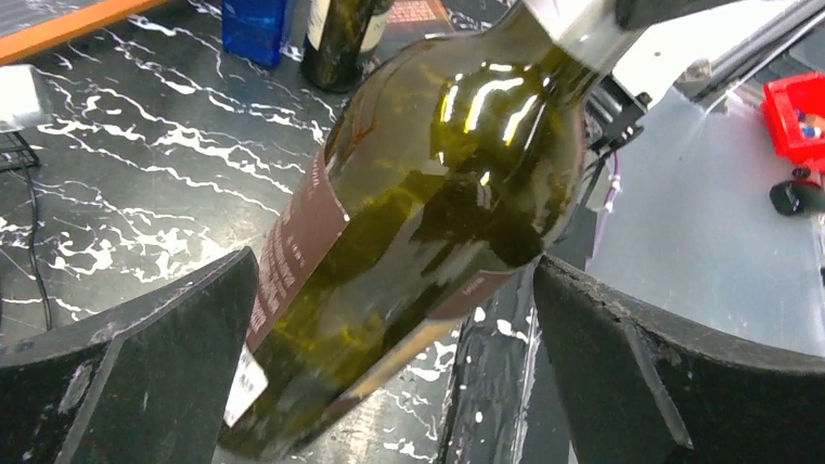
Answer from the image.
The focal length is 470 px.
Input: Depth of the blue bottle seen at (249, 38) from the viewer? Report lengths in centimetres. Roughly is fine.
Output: 48 centimeters
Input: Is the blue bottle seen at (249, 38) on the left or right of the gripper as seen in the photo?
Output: left
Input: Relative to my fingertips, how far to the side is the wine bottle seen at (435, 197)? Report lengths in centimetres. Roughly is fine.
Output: right by 1 centimeter
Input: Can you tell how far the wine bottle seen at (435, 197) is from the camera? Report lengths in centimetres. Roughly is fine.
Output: 11 centimeters
